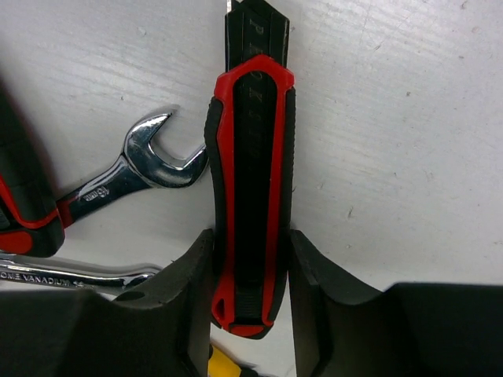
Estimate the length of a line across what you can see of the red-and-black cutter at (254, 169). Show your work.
Real size ~ 3.1 cm
Opposite edges: (211, 169), (291, 169)
Size in pixels = 291 - 211 = 80 px
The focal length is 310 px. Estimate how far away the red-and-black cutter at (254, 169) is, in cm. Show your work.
Distance = focal length * real size / size in pixels = 310 * 3.1 / 80 = 12.0 cm
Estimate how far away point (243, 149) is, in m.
0.115
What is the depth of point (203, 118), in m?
0.122
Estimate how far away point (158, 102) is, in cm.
11.9
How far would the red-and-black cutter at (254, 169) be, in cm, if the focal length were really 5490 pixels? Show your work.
Distance = focal length * real size / size in pixels = 5490 * 3.1 / 80 = 212.7 cm
